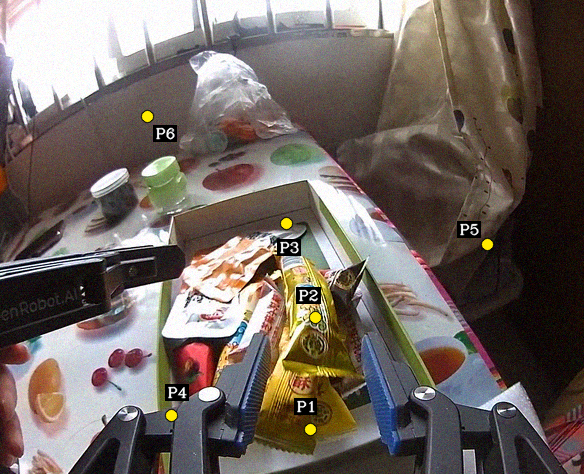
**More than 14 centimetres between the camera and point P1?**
No.

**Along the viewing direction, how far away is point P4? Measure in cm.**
6.7 centimetres.

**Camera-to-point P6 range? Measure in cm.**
55.4 centimetres.

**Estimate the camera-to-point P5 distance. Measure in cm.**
51.1 centimetres.

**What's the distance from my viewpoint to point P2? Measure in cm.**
13.5 centimetres.

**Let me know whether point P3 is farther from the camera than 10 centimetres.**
Yes.

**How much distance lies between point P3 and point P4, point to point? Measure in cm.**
23.6 centimetres.

